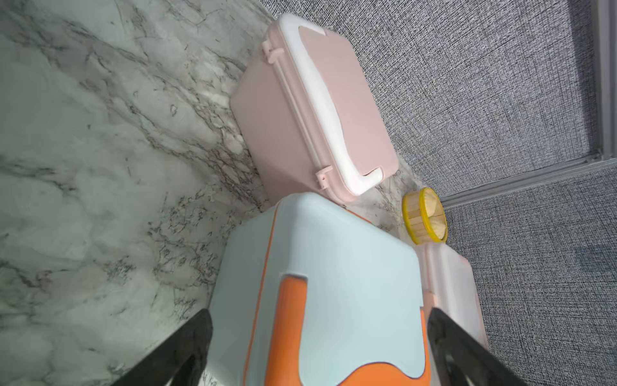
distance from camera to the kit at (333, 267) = 18 cm
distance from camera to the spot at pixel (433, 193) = 65 cm
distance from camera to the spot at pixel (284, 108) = 26 cm
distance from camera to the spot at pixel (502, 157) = 74 cm
